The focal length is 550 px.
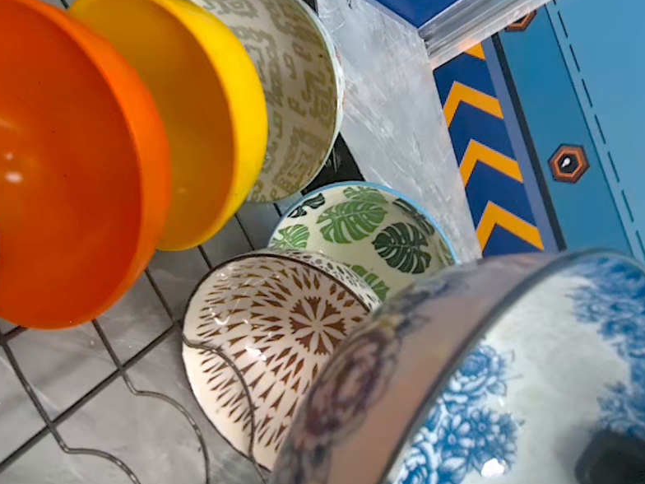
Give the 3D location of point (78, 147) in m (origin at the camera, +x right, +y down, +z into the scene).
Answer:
(-0.093, -0.034, 0.215)

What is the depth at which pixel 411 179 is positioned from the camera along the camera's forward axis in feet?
1.833

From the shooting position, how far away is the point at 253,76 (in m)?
0.238

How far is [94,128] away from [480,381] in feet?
0.521

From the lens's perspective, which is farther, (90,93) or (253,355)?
(253,355)

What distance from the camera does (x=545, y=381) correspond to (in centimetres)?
15.5

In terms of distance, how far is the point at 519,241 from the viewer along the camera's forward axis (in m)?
0.679

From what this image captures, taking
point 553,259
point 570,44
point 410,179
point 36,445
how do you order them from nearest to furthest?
point 553,259 < point 36,445 < point 410,179 < point 570,44

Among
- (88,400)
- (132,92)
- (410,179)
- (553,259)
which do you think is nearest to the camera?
(553,259)

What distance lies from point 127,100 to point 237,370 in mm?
167

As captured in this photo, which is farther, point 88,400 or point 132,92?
point 88,400

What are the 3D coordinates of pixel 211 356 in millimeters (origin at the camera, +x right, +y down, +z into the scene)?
(-58, 56, 300)

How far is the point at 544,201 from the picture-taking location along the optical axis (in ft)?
2.172

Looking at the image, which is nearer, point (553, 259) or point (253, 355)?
point (553, 259)

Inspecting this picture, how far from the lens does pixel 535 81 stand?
0.673 meters

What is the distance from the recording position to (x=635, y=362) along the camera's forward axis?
0.487 ft

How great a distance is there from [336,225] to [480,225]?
1.336ft

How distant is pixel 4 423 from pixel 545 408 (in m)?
0.206

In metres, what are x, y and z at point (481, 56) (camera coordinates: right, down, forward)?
(0.214, -0.234, 0.721)

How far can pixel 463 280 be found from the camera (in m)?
0.101

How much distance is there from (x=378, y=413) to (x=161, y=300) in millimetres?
239

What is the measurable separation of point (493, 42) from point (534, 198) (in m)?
0.204

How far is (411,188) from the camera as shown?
55.4cm
